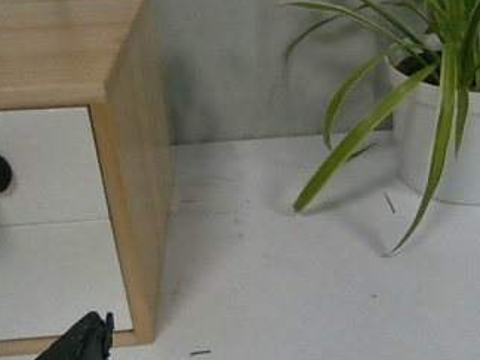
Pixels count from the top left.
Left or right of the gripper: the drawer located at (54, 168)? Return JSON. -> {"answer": "left"}
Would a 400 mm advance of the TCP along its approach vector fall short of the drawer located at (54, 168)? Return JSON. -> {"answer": false}
